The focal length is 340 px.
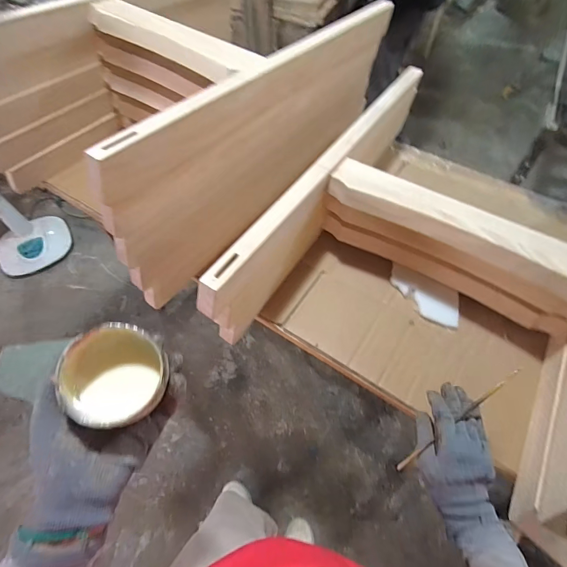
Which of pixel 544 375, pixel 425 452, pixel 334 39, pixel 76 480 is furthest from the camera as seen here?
pixel 334 39

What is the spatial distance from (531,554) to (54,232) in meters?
2.38

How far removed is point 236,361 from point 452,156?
175.7 centimetres

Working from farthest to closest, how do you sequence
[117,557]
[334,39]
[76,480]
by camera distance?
[117,557] > [334,39] > [76,480]

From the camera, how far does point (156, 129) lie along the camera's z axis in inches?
17.47

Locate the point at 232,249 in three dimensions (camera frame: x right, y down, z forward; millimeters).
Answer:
(-72, -48, 486)

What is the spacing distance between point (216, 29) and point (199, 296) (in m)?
0.93

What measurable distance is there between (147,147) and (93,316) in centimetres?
138.2

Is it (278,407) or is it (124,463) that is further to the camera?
(278,407)

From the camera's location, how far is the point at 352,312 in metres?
0.64

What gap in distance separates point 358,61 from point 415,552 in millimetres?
1395

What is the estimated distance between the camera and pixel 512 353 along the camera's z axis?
58.7 centimetres

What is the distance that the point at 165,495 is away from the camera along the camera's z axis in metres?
1.18

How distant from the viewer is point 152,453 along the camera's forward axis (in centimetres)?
125.4

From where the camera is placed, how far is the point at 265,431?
128.1cm

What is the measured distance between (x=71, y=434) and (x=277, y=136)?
0.60m

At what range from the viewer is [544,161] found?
2084mm

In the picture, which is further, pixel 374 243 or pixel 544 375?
pixel 374 243

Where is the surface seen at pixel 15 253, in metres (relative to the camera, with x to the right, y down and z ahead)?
(-1.329, -0.150, 1.702)

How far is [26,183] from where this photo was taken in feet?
2.70

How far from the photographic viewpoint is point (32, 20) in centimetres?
67.1

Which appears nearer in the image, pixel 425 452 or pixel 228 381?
pixel 425 452

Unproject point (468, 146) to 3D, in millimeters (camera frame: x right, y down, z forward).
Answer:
(1088, -809, 2022)
